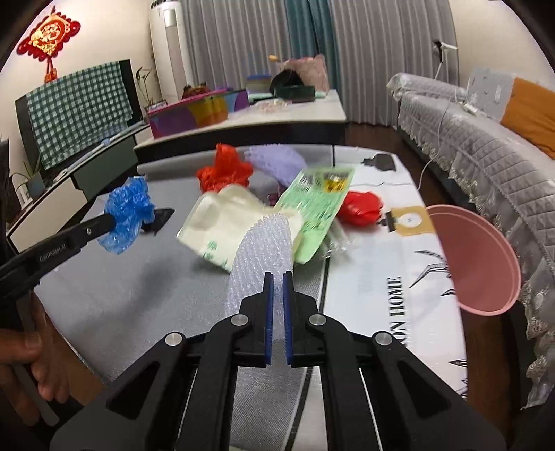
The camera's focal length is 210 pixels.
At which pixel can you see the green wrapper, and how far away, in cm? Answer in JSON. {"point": [319, 205], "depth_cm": 23.2}
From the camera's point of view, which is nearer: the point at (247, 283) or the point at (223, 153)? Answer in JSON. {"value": "point at (247, 283)"}
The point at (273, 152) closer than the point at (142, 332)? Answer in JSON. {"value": false}
